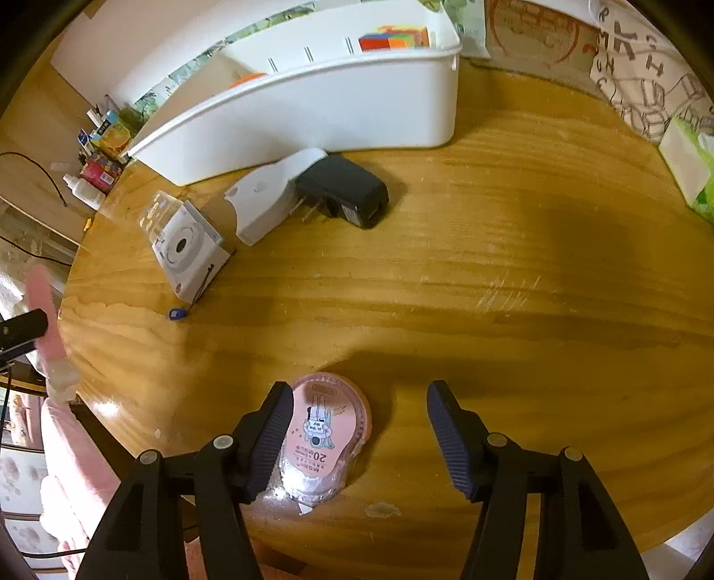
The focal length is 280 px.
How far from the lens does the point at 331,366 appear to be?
150 millimetres

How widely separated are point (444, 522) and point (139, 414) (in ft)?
0.841

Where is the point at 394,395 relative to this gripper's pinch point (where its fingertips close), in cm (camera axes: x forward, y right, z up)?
(0.9, 1.6, -0.5)

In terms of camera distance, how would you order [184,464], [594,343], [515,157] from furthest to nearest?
[515,157], [594,343], [184,464]

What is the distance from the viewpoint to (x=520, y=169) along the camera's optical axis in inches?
6.04

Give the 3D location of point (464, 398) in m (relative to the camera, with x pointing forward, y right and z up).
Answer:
(0.129, 0.052, -0.042)

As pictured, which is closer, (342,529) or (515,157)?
(342,529)

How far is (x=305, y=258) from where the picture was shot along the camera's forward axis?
17.2cm

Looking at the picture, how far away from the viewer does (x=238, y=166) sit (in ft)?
0.685

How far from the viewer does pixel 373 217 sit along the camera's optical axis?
16.2 centimetres

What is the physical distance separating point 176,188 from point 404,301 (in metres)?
0.298

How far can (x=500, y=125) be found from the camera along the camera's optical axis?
167 millimetres

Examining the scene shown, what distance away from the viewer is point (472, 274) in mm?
144

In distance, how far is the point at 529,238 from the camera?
141 mm

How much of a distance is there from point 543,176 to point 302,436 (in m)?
0.228

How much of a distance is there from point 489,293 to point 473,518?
0.411 ft

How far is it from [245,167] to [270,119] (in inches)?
2.86

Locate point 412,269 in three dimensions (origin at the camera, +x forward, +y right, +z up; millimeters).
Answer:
(153, 29, 26)

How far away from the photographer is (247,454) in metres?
0.070

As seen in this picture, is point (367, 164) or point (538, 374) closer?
point (538, 374)

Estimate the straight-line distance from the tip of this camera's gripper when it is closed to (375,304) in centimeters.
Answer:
5.0

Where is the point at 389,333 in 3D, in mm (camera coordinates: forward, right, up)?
(147, 15, -9)

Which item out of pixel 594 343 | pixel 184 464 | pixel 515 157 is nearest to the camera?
pixel 184 464

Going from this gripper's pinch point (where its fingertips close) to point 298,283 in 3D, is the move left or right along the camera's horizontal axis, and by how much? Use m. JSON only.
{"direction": "left", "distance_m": 0.040}

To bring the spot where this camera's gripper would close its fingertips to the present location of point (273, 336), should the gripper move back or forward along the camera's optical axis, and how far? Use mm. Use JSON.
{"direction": "forward", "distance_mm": 34}

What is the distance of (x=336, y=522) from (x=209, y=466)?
103 millimetres

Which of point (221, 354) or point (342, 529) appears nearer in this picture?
point (342, 529)
